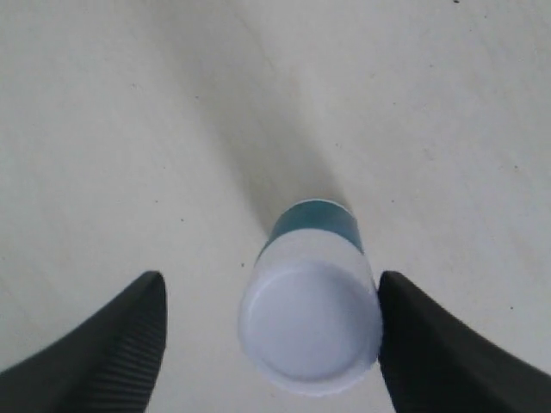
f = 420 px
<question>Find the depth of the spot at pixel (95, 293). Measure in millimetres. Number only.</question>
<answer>190</answer>
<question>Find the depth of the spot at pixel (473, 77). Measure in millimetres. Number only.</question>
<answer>155</answer>
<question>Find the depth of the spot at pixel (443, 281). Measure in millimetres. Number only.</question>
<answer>166</answer>
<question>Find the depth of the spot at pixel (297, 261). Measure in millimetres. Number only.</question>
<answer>99</answer>
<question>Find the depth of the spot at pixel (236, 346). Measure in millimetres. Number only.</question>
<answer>185</answer>
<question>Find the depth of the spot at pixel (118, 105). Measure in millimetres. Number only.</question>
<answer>174</answer>
